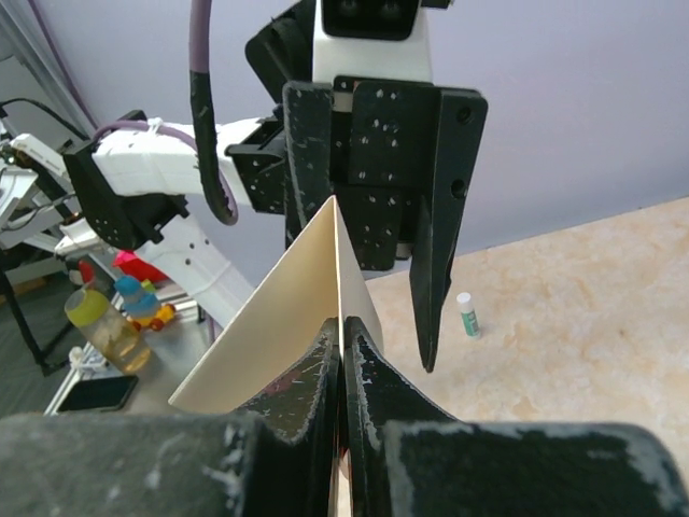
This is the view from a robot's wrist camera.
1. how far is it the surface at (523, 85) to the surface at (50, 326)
approximately 296.5 cm
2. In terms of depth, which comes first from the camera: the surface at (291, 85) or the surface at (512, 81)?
the surface at (291, 85)
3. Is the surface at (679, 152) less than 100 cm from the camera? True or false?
true
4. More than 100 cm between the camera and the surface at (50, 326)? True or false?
true
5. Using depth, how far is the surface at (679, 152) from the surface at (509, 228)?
approximately 30.0 cm
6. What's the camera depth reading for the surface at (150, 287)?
approximately 107.2 cm
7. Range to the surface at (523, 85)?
approximately 70.3 cm
